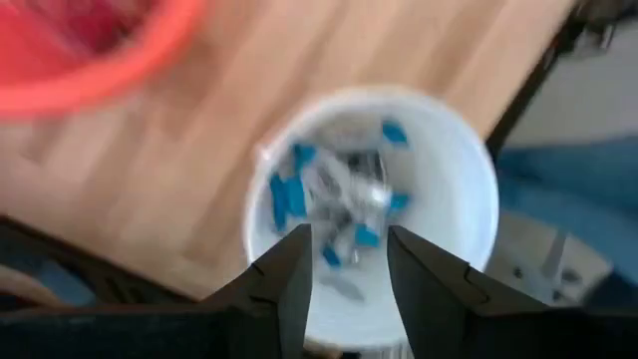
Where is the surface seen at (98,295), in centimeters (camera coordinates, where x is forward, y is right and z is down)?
(22.2, -15.6, 7.9)

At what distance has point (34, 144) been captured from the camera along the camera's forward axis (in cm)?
23.2

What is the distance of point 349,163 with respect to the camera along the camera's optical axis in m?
0.25

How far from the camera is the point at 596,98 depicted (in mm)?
1256

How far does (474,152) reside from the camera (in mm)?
185

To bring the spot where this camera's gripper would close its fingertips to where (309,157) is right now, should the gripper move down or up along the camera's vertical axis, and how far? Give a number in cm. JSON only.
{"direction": "up", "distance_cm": 3.8}

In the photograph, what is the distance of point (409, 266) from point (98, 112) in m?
0.25

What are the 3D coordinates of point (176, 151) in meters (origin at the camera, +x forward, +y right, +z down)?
(0.255, -0.115, -0.025)

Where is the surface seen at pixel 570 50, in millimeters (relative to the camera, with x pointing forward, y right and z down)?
(310, 242, -129)

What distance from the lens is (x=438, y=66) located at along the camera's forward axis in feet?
0.95

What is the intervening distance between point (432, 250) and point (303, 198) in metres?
0.17

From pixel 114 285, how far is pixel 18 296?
7.4 centimetres

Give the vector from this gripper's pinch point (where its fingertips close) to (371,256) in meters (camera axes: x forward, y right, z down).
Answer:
(0.146, 0.029, 0.039)

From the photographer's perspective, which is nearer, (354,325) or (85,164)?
(354,325)

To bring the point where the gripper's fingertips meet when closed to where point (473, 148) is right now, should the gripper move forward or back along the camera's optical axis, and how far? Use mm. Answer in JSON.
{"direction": "forward", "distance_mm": 74}

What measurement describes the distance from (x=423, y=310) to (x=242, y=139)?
0.710ft

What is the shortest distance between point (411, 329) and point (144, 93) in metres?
0.25

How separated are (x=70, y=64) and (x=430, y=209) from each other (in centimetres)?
25.6

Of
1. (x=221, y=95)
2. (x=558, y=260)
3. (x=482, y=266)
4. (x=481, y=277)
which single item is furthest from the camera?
(x=558, y=260)

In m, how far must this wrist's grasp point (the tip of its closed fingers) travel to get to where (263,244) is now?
0.08

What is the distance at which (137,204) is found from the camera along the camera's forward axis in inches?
10.09

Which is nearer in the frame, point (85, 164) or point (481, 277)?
point (481, 277)

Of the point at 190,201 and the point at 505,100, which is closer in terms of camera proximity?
the point at 190,201

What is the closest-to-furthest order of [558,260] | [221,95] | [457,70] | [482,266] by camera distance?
[482,266] < [221,95] < [457,70] < [558,260]

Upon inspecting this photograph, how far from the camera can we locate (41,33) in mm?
192

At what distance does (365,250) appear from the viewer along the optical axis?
258 mm

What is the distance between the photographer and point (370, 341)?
0.19 m
